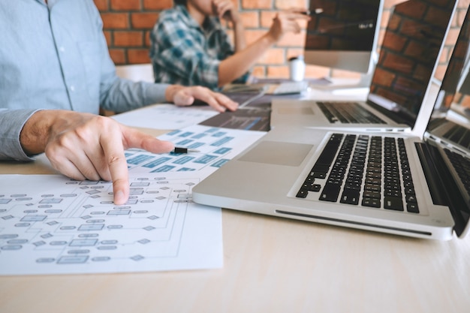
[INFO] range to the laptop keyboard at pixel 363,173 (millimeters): 493
